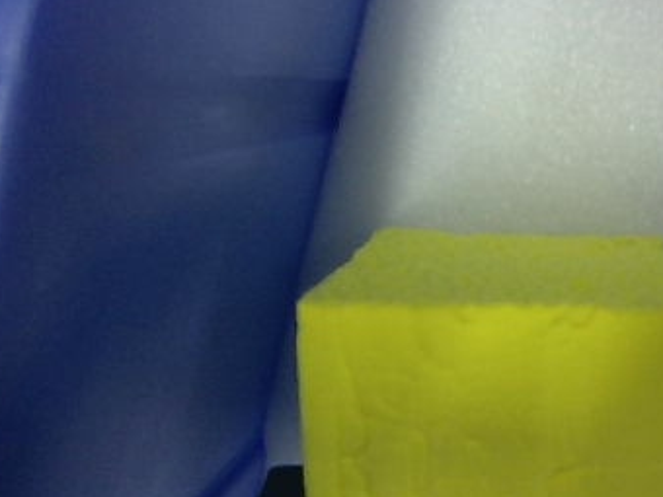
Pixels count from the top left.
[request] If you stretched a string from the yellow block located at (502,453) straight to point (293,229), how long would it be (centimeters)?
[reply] Around 6.9 cm, point to point.
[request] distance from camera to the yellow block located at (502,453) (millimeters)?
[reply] Maybe 130 mm.
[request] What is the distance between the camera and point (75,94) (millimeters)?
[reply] Roughly 98 mm from the viewpoint.
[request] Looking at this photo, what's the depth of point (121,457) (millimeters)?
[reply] Roughly 139 mm.
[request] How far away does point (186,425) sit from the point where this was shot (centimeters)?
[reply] The camera is 16.0 cm from point (186,425).
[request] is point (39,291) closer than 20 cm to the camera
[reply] Yes
